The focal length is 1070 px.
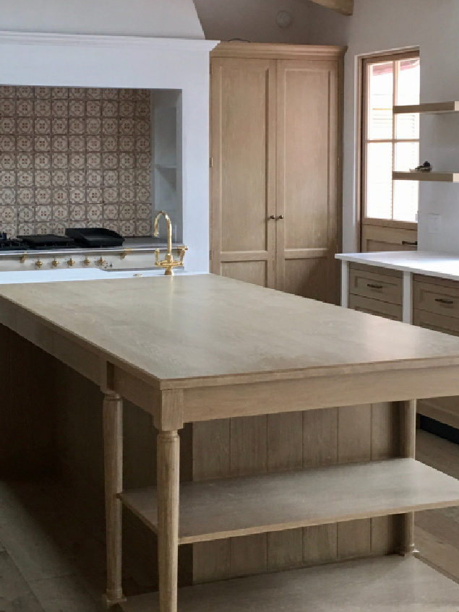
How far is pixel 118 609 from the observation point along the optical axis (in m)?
3.28

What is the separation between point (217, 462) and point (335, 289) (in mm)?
4296

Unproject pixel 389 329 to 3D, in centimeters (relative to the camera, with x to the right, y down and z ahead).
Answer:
(52, 7, 354)

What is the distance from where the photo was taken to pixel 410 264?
5707 millimetres

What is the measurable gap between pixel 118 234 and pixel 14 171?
81cm

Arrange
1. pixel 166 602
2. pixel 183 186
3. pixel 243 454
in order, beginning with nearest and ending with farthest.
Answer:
pixel 166 602 → pixel 243 454 → pixel 183 186

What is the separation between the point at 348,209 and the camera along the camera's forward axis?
742 centimetres

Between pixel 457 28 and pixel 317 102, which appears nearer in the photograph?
pixel 457 28

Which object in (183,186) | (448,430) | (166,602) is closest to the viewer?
(166,602)

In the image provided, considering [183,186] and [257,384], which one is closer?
[257,384]

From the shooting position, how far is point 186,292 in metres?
4.47

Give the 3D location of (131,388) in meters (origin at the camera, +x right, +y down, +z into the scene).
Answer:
(-0.28, 0.23, 3.04)

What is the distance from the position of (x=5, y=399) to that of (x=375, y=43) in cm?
360

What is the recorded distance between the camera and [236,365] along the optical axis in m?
2.93

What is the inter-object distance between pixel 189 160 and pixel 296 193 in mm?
876

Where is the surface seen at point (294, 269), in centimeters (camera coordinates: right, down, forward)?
(45, -25, 739)

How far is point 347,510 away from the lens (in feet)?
10.1

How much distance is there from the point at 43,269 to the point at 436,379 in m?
3.77

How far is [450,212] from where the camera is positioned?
20.6 ft

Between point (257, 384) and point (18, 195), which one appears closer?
point (257, 384)

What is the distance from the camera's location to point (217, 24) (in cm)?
745

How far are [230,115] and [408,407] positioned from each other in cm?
386

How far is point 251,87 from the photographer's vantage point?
7097mm
